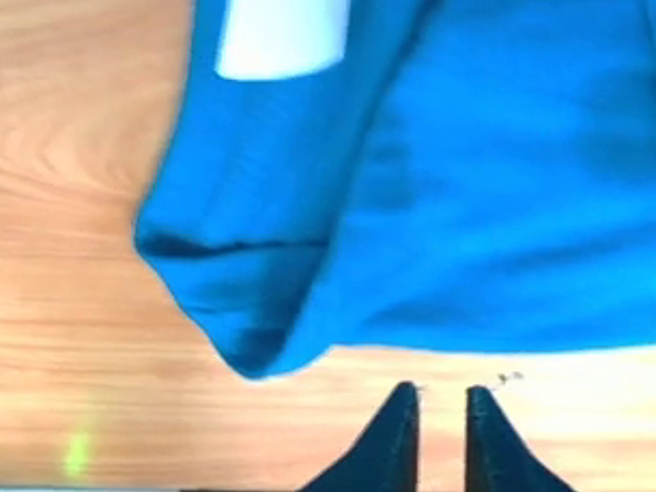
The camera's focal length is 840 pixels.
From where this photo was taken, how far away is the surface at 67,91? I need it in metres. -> 0.166m
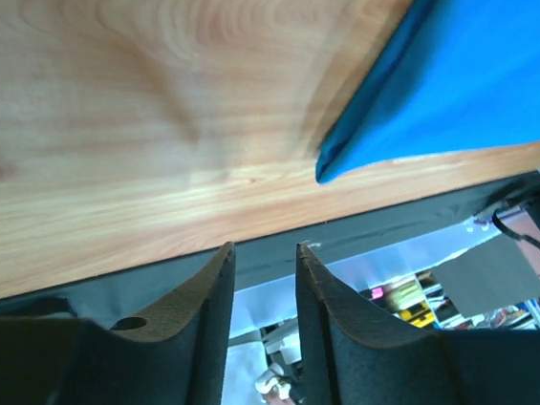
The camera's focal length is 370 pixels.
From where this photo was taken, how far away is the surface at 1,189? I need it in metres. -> 0.115m
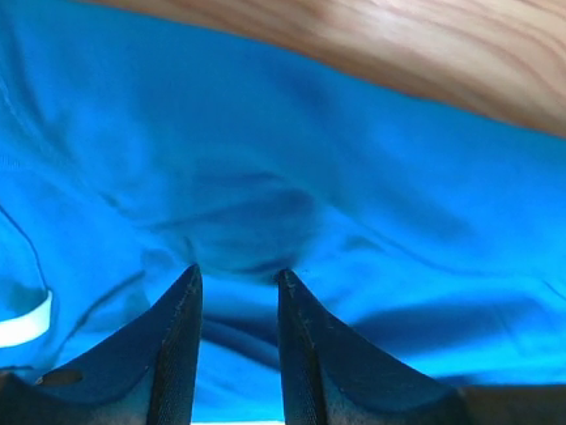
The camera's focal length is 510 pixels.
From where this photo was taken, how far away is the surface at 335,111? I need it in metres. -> 0.111m
